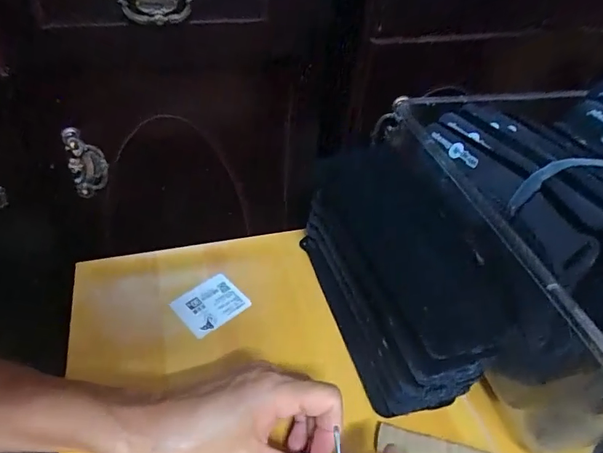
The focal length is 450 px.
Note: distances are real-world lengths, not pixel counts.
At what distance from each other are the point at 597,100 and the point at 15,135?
576 millimetres

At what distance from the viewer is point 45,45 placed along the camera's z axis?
1.326 ft

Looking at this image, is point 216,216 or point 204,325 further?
point 216,216

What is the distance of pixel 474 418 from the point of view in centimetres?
33.7

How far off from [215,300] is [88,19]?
279 mm

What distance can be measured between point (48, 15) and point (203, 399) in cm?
35.5

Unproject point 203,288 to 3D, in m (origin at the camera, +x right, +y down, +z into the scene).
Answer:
(-0.094, 0.058, 0.422)

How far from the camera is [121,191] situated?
527 mm

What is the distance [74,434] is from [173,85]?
0.34m

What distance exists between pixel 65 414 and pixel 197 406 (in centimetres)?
7.8

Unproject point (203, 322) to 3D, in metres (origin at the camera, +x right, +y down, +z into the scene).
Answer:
(-0.087, 0.085, 0.395)

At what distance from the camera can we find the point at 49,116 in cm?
45.4

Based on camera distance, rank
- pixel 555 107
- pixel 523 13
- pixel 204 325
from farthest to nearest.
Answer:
pixel 523 13, pixel 555 107, pixel 204 325

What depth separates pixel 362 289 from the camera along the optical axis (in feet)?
1.19

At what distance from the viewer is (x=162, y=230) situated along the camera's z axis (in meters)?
0.56

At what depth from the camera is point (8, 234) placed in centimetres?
52.4

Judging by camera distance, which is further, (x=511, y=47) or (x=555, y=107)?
(x=511, y=47)

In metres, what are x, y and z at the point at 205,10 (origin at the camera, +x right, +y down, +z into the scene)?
(-0.094, -0.212, 0.433)

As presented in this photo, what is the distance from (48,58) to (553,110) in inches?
18.96

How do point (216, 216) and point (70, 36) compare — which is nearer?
point (70, 36)

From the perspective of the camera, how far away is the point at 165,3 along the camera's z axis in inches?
15.86

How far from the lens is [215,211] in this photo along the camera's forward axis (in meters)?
0.55

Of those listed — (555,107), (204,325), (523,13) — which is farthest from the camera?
(523,13)
